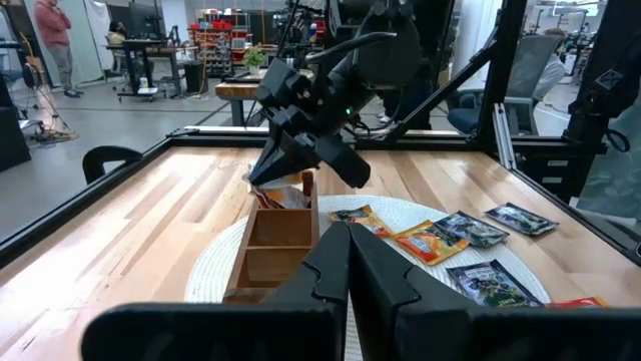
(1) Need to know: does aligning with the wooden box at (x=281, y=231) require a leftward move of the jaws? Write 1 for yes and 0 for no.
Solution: 1
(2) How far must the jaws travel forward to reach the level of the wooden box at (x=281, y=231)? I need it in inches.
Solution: It's 9.5 inches.
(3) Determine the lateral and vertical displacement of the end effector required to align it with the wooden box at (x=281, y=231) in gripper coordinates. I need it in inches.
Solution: Shift 2.3 inches to the left and 5.0 inches down.
